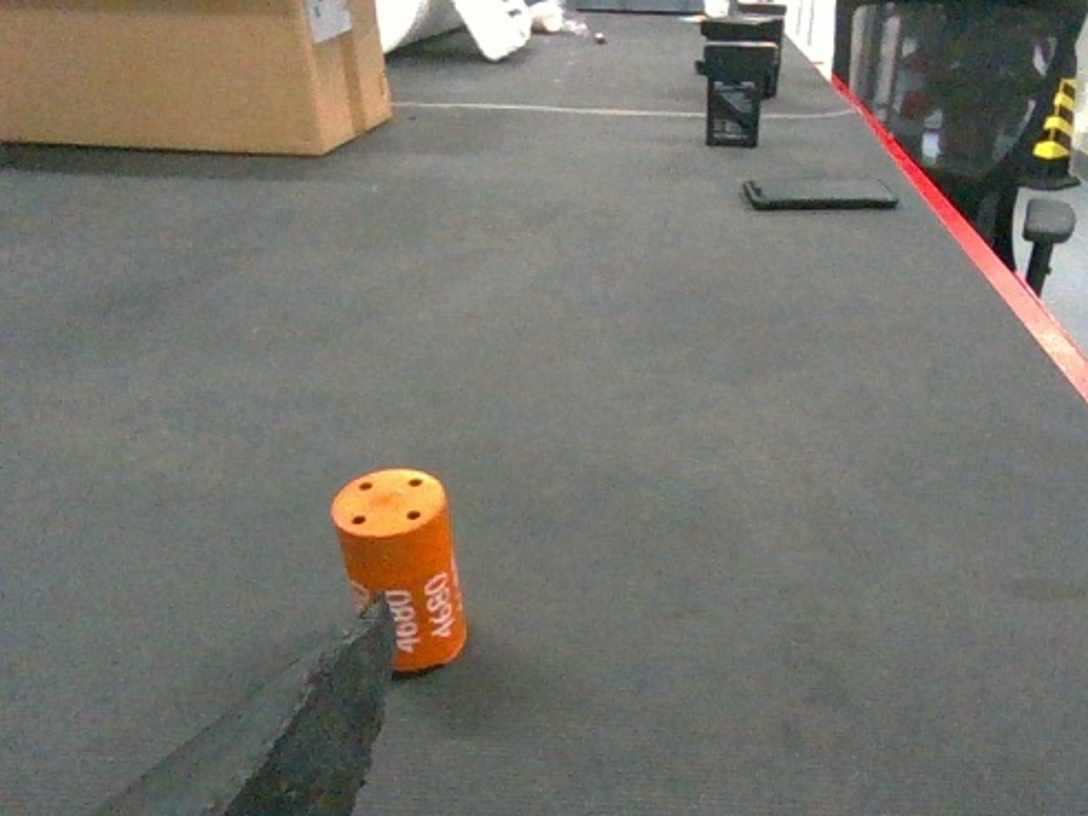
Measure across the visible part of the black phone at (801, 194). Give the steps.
Real span ≈ 16.7 cm
Endpoints: (746, 194), (892, 194)
Apparent span = 892 - 746 = 146 px
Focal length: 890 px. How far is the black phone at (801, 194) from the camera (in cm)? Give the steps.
Distance from the camera = focal length * real span / apparent span = 890 * 16.7 / 146 = 101.8 cm
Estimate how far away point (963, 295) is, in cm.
78.8
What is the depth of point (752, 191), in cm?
101.2
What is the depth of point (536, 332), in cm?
69.4
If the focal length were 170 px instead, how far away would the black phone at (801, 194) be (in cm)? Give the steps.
Distance from the camera = focal length * real span / apparent span = 170 * 16.7 / 146 = 19.4 cm
